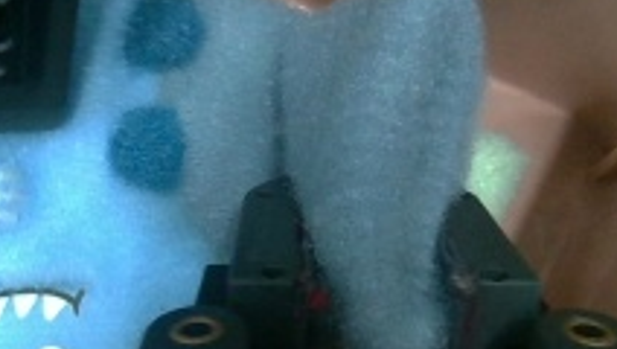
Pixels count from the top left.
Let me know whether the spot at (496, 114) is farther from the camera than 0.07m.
yes
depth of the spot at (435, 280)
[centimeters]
8.3cm
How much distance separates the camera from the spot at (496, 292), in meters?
0.073m
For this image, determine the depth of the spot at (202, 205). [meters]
0.094m
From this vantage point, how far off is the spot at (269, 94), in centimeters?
9.9cm
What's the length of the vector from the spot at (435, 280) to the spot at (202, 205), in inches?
1.4in
